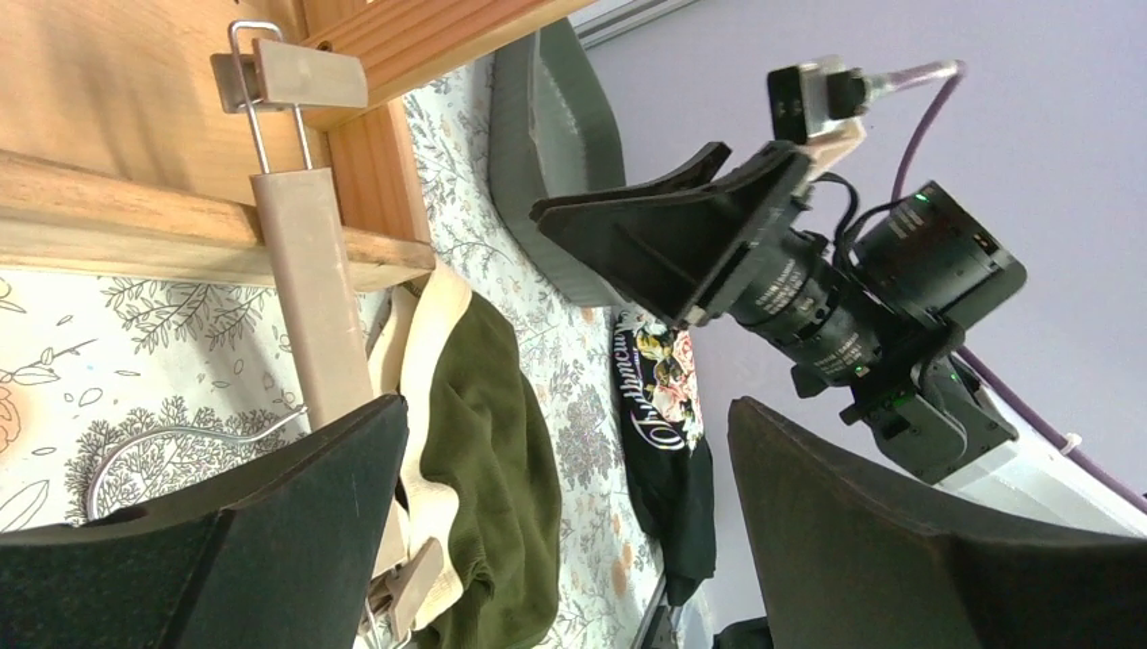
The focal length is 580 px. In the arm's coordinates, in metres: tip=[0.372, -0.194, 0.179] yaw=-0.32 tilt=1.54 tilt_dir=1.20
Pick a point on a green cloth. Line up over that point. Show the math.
Green cloth: pixel (487, 456)
Where the gripper would land: (134, 501)
Offset right in the image ≈ 0.179 m
Offset up in the image ≈ 0.087 m
Image right, in the arm's axes = (cos(yaw), sin(yaw)) = (cos(-0.32), sin(-0.32)) = (0.949, -0.315)
Image up, in the arm's axes = (-sin(yaw), cos(yaw)) = (0.315, 0.949)
Move = offset right · image right + offset up · image up = 0.179 · (0.949, -0.315) + 0.087 · (0.315, 0.949) = (0.197, 0.026) m
Goal = tip + move = (0.372, -0.194) + (0.197, 0.026) = (0.569, -0.168) m
Distance to move = √(0.197² + 0.026²) = 0.199 m
Already lined up (within 0.02 m)? 0.199 ≥ 0.02, so no
